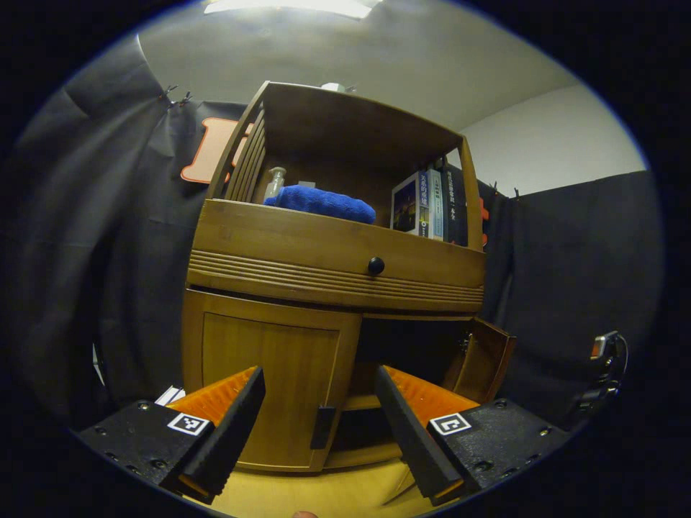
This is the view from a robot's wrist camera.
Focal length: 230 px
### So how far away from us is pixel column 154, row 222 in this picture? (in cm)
54.2cm or so.

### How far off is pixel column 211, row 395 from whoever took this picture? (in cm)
8.7cm.

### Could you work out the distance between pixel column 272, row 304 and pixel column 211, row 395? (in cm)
About 22.9cm apart.

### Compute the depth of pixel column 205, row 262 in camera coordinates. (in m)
0.286m, roughly.

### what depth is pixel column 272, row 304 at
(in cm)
Approximately 31.3cm.

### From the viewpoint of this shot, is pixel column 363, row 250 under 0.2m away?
No.

